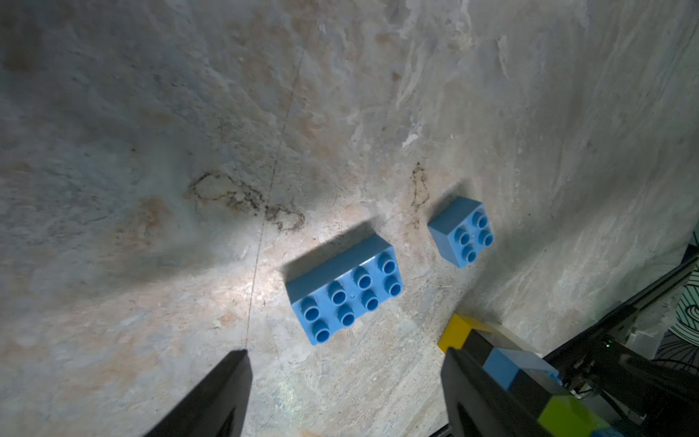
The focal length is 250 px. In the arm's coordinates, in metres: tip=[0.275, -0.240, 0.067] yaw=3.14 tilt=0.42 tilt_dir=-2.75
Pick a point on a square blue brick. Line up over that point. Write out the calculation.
Square blue brick: at (461, 230)
Where the gripper would land: (317, 303)
Offset right in the picture ≈ 0.094 m
Offset up in the picture ≈ 0.025 m
Picture right, in the arm's axes = (cos(yaw), sin(yaw)) = (cos(3.14), sin(3.14)) = (-1.000, 0.002)
Picture up, in the arm's axes = (-sin(yaw), cos(yaw)) = (-0.002, -1.000)
Move = offset right · picture right + offset up · picture up = 0.094 · (-1.000, 0.002) + 0.025 · (-0.002, -1.000) = (-0.094, -0.025) m
New position = tip + move = (0.275, -0.240) + (-0.094, -0.025) = (0.181, -0.265) m
Distance to move = √((-0.094)² + (-0.025)²) = 0.097 m
Lined up already (within 0.02 m)? 0.097 ≥ 0.02, so no
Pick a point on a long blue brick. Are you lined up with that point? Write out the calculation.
Long blue brick: at (344, 289)
Where the gripper would land: (317, 303)
Offset right in the picture ≈ 0.014 m
Offset up in the picture ≈ 0.005 m
Picture right, in the arm's axes = (cos(yaw), sin(yaw)) = (cos(3.14), sin(3.14)) = (-1.000, 0.002)
Picture up, in the arm's axes = (-sin(yaw), cos(yaw)) = (-0.002, -1.000)
Move = offset right · picture right + offset up · picture up = 0.014 · (-1.000, 0.002) + 0.005 · (-0.002, -1.000) = (-0.014, -0.005) m
New position = tip + move = (0.275, -0.240) + (-0.014, -0.005) = (0.261, -0.245) m
Distance to move = √((-0.014)² + (-0.005)²) = 0.015 m
Lined up (within 0.02 m)? 0.015 < 0.02, so yes
